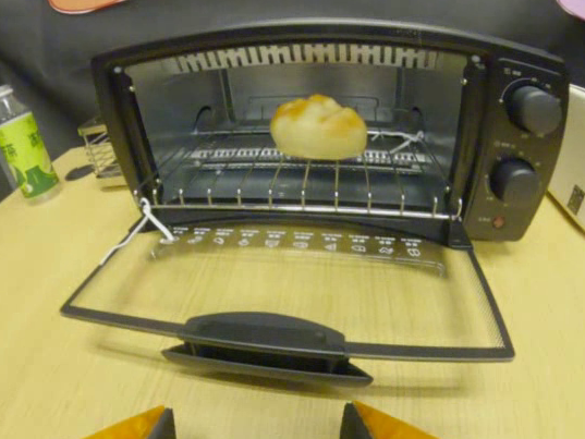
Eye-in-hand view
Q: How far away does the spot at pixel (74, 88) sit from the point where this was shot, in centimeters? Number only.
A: 55.9
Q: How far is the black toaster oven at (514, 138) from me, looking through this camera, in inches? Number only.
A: 7.8
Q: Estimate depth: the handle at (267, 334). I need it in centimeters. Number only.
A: 15.4
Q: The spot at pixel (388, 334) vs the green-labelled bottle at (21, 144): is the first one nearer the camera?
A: yep
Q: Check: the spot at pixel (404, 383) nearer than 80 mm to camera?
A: nope
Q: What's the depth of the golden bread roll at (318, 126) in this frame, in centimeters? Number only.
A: 24.6
